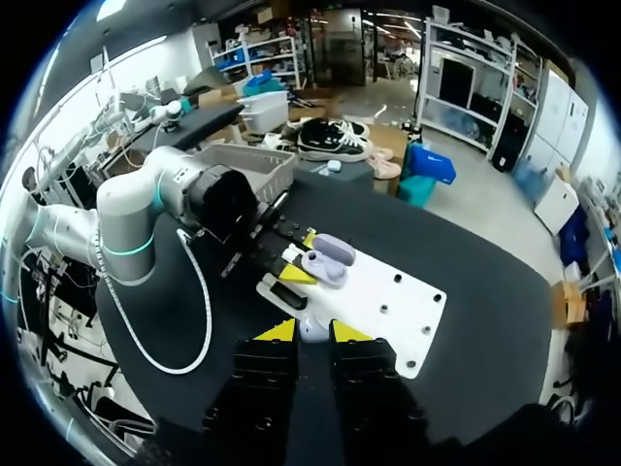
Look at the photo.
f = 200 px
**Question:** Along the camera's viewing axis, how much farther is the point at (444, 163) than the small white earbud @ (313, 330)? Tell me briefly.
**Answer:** Close to 1.014 m.

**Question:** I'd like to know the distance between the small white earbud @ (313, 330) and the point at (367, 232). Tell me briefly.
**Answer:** Looks like 0.327 m.

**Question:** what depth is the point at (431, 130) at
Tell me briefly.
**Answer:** Roughly 2.334 m.

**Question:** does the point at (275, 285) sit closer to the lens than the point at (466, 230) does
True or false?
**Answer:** true

